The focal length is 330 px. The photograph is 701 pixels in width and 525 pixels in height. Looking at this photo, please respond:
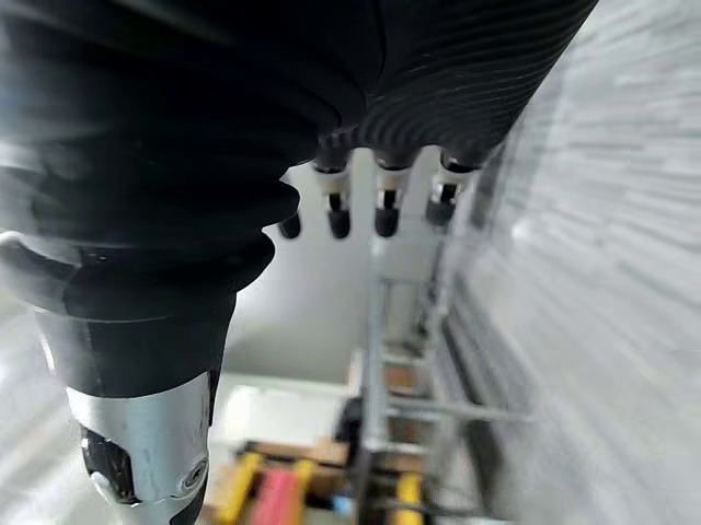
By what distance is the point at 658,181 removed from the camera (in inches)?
34.42

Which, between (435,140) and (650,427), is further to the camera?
(650,427)

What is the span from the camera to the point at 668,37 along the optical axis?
2.822 feet

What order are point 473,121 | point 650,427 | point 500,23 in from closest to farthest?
point 500,23 < point 473,121 < point 650,427

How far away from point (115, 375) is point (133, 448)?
0.68 inches

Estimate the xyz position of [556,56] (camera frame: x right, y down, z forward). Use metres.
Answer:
(0.043, -0.044, 0.066)

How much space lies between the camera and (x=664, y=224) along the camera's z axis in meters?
0.849

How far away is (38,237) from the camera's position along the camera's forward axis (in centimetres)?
4.6

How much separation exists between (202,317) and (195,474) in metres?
0.042

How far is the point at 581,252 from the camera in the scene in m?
1.146

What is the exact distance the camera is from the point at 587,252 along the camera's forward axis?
111.4 centimetres

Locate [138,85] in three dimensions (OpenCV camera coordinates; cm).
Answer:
(-2.5, -2.3, 4.1)

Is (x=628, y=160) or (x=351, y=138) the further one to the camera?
(x=628, y=160)

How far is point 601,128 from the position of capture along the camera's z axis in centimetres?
110.5

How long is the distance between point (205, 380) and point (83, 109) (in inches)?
2.04

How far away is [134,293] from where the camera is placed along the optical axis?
0.052 m

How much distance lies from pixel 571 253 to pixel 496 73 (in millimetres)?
1383

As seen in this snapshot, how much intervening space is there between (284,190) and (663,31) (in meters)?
1.374

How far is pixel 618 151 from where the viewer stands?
40.24 inches

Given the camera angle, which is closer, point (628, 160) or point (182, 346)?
point (182, 346)

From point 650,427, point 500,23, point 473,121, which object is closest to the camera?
point 500,23

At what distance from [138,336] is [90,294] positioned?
0.011m

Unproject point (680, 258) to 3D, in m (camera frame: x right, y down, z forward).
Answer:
(0.823, -0.040, 0.801)
